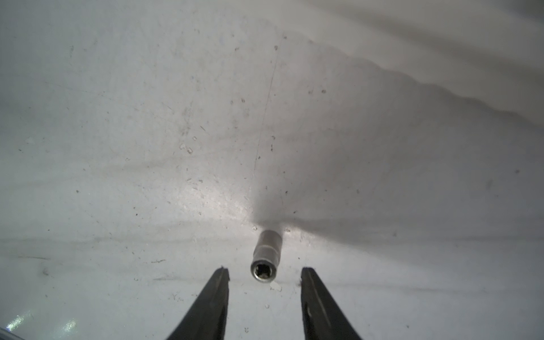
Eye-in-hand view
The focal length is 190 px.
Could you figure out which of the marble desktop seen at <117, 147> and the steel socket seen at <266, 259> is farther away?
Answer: It's the marble desktop.
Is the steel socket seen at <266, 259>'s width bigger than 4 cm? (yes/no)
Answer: No.
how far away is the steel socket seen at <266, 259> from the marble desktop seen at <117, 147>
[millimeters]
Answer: It's about 116 mm.
